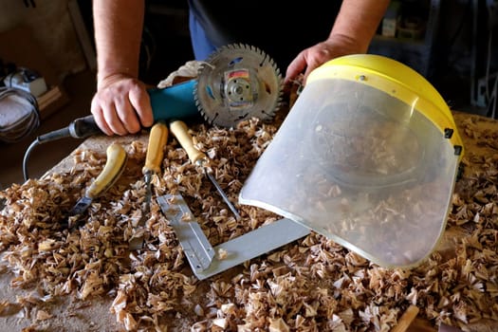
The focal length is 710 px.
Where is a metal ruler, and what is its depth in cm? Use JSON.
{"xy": [231, 249], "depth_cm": 115.5}
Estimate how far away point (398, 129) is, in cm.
108.9
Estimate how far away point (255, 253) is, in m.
1.147
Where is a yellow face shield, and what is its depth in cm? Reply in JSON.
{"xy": [364, 160], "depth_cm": 108.5}
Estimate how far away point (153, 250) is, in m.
1.164
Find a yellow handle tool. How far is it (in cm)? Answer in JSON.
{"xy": [149, 172], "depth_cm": 127.7}
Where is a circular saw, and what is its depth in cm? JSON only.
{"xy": [237, 85], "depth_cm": 130.8}
